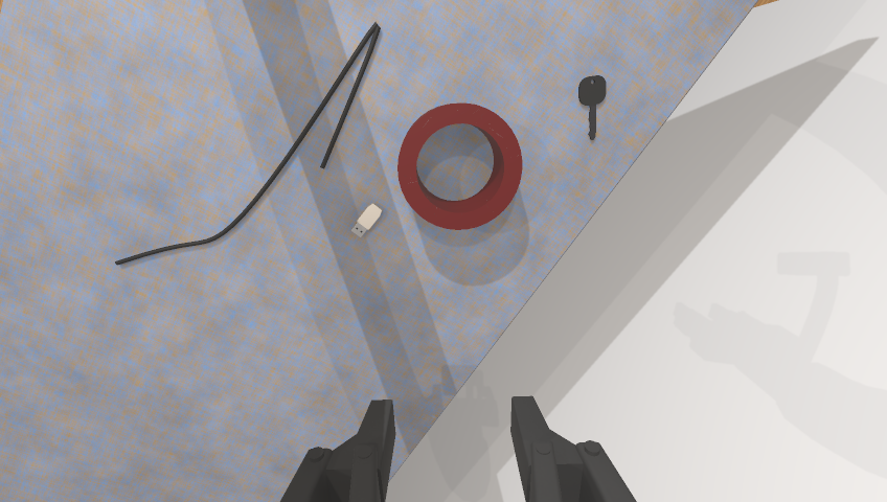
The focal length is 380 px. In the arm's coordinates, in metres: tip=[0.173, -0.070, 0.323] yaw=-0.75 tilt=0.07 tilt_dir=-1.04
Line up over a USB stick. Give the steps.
USB stick: at (367, 219)
Going straight down, the gripper lands at: (429, 222)
Offset right in the picture ≈ -0.061 m
Offset up in the picture ≈ 0.009 m
Picture right, in the arm's axes = (cos(yaw), sin(yaw)) = (cos(-0.75), sin(-0.75)) = (0.732, -0.682)
Picture up, in the arm's axes = (-sin(yaw), cos(yaw)) = (0.682, 0.732)
Move = offset right × picture right + offset up × picture up = -0.061 × (0.732, -0.682) + 0.009 × (0.682, 0.732) = (-0.039, 0.048) m
New position = tip + move = (0.173, -0.070) + (-0.039, 0.048) = (0.134, -0.022) m
Length of the move = √((-0.039)² + 0.048²) = 0.062 m
Lined up to begin with (within 0.02 m)? 0.062 ≥ 0.02, so no
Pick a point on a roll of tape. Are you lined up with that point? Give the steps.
Roll of tape: at (495, 185)
Going straight down, the gripper lands at: (429, 222)
Offset right in the picture ≈ 0.062 m
Offset up in the picture ≈ 0.041 m
Picture right, in the arm's axes = (cos(yaw), sin(yaw)) = (cos(-0.75), sin(-0.75)) = (0.732, -0.682)
Picture up, in the arm's axes = (-sin(yaw), cos(yaw)) = (0.682, 0.732)
Move = offset right × picture right + offset up × picture up = 0.062 × (0.732, -0.682) + 0.041 × (0.682, 0.732) = (0.073, -0.012) m
New position = tip + move = (0.173, -0.070) + (0.073, -0.012) = (0.246, -0.082) m
Length of the move = √(0.073² + (-0.012)²) = 0.074 m
Lined up (within 0.02 m)? 0.074 ≥ 0.02, so no
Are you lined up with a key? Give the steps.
Key: at (592, 98)
Going straight down, the gripper lands at: (429, 222)
Offset right in the picture ≈ 0.158 m
Offset up in the picture ≈ 0.113 m
Picture right, in the arm's axes = (cos(yaw), sin(yaw)) = (cos(-0.75), sin(-0.75)) = (0.732, -0.682)
Picture up, in the arm's axes = (-sin(yaw), cos(yaw)) = (0.682, 0.732)
Move = offset right × picture right + offset up × picture up = 0.158 × (0.732, -0.682) + 0.113 × (0.682, 0.732) = (0.193, -0.025) m
New position = tip + move = (0.173, -0.070) + (0.193, -0.025) = (0.366, -0.095) m
Length of the move = √(0.193² + (-0.025)²) = 0.195 m
Lined up (within 0.02 m)? 0.195 ≥ 0.02, so no
